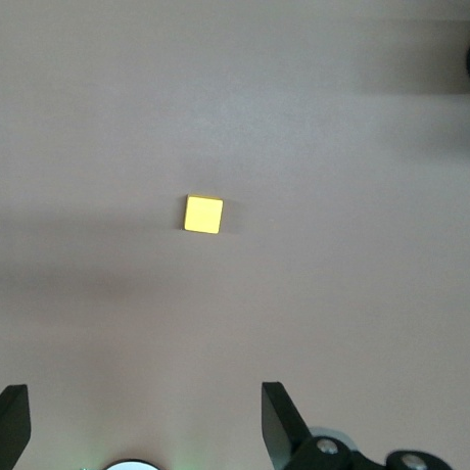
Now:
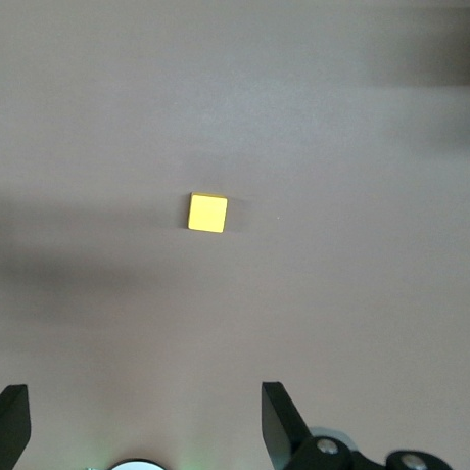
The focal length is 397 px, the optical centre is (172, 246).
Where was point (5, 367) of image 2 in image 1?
[1, 366]
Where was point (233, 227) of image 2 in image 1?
[228, 228]
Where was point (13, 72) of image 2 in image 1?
[14, 74]
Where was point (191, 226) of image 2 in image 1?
[187, 227]
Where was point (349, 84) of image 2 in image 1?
[341, 91]
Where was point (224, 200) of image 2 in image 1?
[219, 202]
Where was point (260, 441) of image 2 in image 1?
[253, 441]
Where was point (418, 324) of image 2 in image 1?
[408, 325]
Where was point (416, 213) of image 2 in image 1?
[405, 216]
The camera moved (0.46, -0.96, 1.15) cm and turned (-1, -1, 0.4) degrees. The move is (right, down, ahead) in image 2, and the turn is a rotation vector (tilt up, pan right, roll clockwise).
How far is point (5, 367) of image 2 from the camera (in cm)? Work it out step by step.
Match in image 1: (1, 366)
Lens distortion: small
Without the rotation = (1, 366) rotated by (1, 1, -0.4) degrees = (11, 359)
Shift in y = 359 - 367 = -8 px, too small to triangulate
Depth ≈ 67.5 cm
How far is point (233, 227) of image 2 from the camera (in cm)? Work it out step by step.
Match in image 1: (228, 228)
Lens distortion: small
Without the rotation = (228, 228) rotated by (1, 1, -0.4) degrees = (235, 221)
Shift in y = 221 - 227 = -6 px, too small to triangulate
Depth ≈ 60.9 cm
